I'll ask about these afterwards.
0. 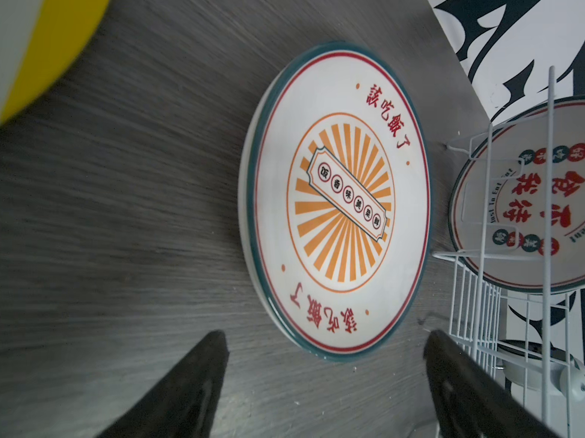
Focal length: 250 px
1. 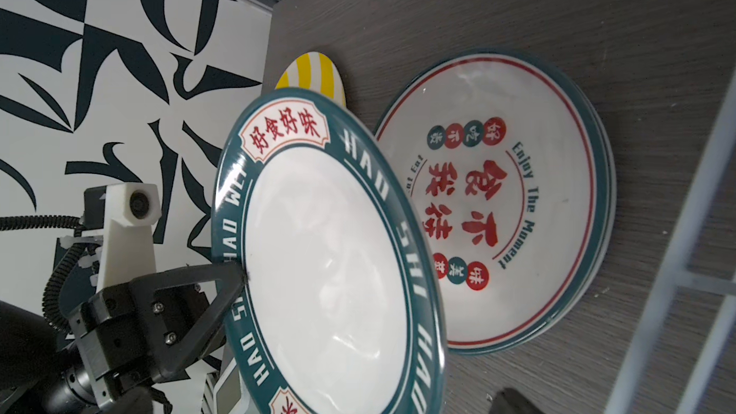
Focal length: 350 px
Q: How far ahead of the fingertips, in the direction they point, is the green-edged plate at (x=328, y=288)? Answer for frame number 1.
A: ~3.3 in
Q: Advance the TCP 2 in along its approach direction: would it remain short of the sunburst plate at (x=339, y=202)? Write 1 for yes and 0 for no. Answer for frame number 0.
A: 1
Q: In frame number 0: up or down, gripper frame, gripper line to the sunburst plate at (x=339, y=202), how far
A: 0.3 in up
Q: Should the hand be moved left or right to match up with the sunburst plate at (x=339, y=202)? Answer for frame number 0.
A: right
